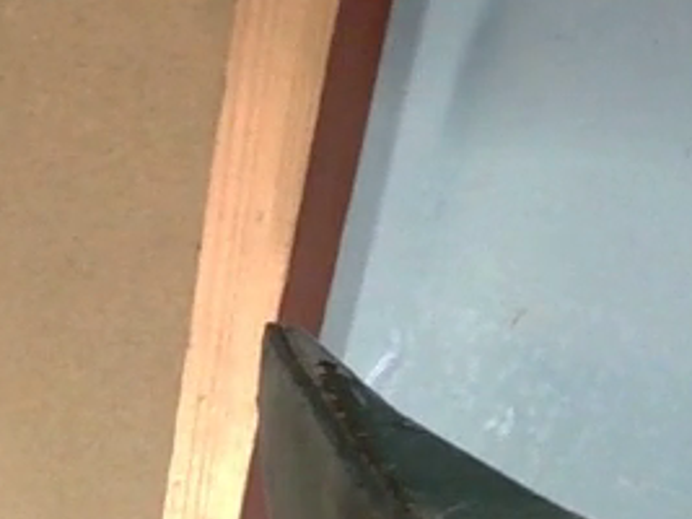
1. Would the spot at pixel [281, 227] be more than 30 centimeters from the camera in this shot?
no
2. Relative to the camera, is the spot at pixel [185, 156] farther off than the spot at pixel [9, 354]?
no
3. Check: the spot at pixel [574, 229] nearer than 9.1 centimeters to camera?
no
